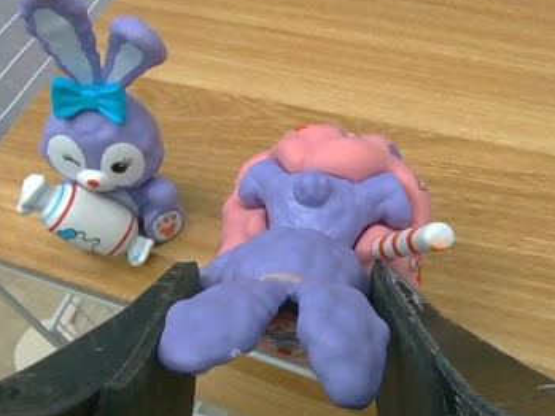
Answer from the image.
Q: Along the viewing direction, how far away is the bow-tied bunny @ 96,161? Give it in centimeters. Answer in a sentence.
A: That's 18.5 cm.
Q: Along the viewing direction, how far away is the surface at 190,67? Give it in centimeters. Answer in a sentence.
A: That's 26.6 cm.
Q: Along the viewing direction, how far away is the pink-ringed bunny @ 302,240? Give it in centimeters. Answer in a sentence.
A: That's 13.2 cm.
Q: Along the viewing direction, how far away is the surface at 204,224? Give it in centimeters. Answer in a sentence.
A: That's 21.8 cm.
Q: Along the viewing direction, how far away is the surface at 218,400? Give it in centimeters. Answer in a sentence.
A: That's 35.3 cm.
